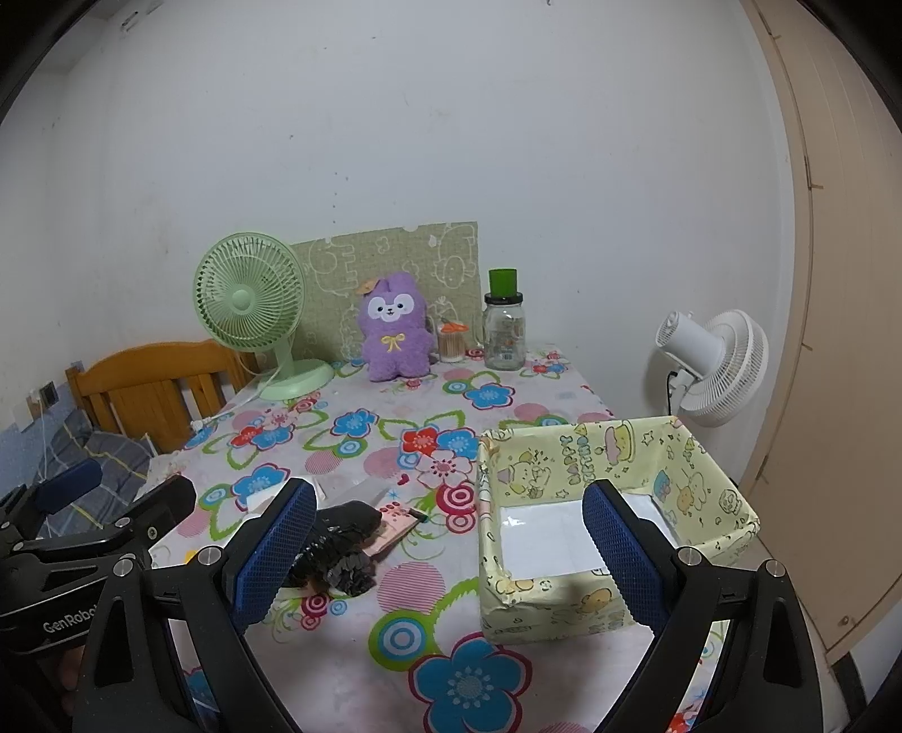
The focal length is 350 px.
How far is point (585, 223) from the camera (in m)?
0.679
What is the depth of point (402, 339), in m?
0.647
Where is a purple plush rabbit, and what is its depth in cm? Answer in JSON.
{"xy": [393, 309], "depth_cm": 65.9}
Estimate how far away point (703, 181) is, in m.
0.608
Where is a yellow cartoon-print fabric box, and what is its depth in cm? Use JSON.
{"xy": [653, 456], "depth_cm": 29.9}
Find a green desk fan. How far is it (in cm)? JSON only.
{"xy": [248, 281], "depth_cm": 49.2}
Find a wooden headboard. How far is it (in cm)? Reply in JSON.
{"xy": [151, 388], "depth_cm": 75.9}
